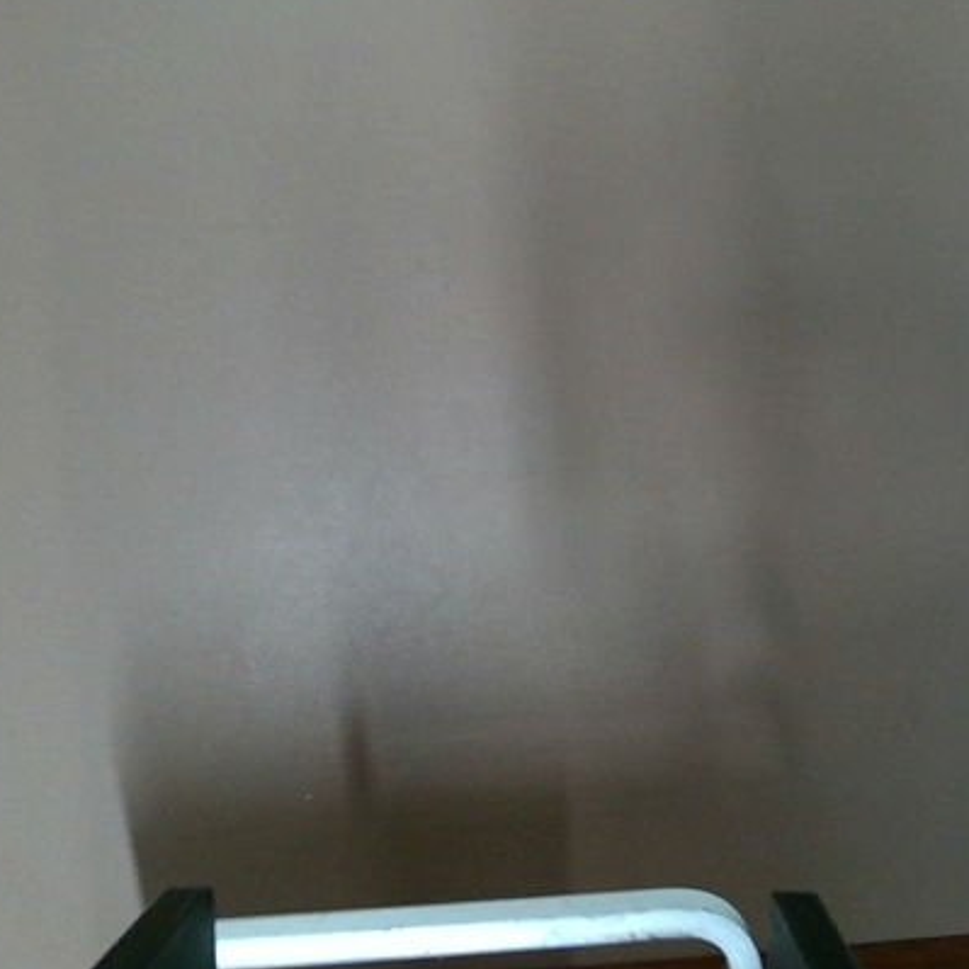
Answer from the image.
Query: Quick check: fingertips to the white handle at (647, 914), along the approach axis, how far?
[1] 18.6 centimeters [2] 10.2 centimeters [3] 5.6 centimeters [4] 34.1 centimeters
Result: 3
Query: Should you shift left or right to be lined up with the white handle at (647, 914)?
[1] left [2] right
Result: 2
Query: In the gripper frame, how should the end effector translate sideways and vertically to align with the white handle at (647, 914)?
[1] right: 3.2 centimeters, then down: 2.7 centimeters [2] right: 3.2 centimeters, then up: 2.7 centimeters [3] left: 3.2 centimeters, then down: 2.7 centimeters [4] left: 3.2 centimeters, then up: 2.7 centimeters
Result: 1
